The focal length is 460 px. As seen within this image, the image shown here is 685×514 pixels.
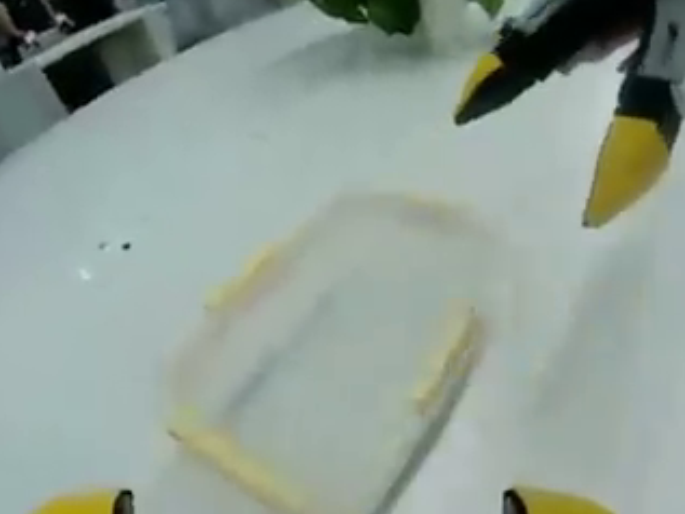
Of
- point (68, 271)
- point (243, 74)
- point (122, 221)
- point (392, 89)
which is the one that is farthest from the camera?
point (243, 74)

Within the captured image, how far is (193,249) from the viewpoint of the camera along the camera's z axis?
1.232 feet

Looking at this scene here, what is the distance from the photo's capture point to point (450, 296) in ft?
0.970

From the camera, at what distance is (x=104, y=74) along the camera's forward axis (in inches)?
110.34

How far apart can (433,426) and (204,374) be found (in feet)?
0.474

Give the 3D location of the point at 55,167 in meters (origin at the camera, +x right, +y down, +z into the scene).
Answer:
(-0.443, -0.146, 0.603)

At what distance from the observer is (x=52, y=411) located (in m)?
0.263

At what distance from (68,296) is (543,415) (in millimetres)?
382

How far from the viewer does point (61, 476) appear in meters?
0.224

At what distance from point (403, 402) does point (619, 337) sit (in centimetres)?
14.5

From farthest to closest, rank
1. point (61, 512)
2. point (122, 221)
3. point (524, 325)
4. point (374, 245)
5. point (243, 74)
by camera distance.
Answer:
point (243, 74) > point (122, 221) > point (374, 245) > point (524, 325) > point (61, 512)

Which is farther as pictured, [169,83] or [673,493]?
[169,83]

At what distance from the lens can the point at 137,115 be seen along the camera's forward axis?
0.690m

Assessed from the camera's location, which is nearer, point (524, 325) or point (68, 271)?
point (524, 325)

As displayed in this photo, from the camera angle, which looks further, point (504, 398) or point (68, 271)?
point (68, 271)

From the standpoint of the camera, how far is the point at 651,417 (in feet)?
0.670

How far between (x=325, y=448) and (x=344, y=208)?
0.698 ft

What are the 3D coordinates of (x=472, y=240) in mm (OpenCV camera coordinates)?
(97, -13, 334)

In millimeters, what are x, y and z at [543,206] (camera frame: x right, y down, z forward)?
(167, -43, 355)

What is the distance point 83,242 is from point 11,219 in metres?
0.206

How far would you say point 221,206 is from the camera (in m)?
0.421

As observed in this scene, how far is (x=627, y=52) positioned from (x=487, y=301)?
664 millimetres

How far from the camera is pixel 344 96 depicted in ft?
1.912
